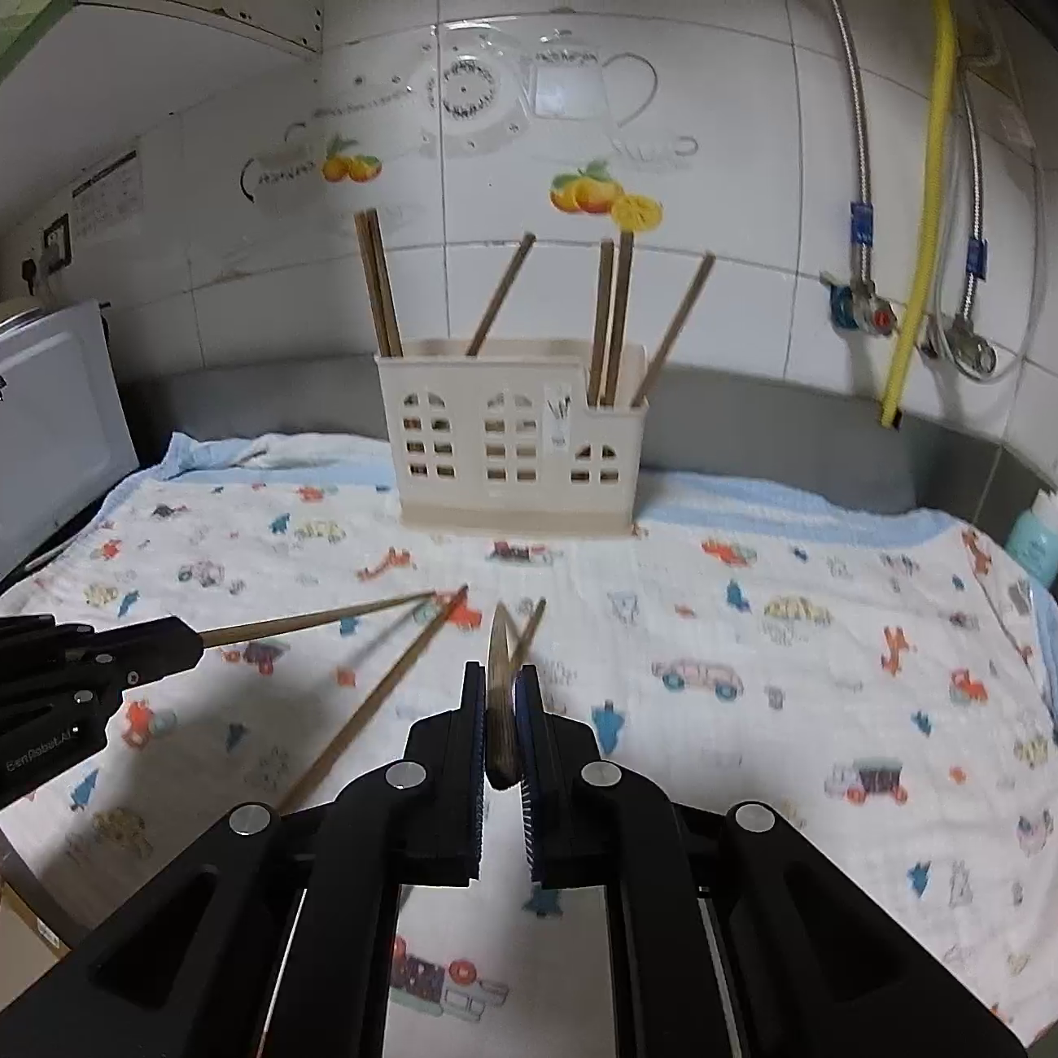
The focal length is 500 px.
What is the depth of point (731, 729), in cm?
23.9
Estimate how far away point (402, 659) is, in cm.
29.0
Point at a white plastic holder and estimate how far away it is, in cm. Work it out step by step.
Pixel: (496, 439)
Edge pixels: (389, 437), (642, 437)
Apparent size = 642 - 389 = 253 px
Physical size: about 18.9 cm
Distance from the camera = focal length * physical size / apparent size = 500 * 18.9 / 253 = 37.4 cm
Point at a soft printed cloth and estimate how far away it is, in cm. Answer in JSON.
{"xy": [859, 674], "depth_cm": 25.6}
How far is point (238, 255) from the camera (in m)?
0.438
